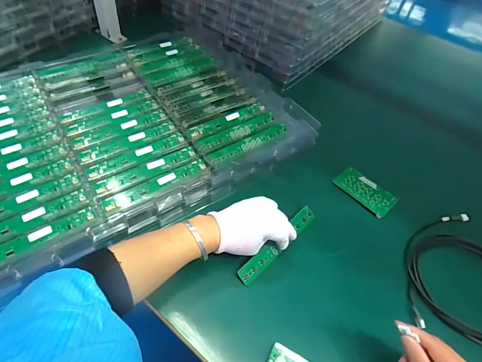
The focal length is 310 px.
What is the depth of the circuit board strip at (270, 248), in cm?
50.7
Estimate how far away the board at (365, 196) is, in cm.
59.3
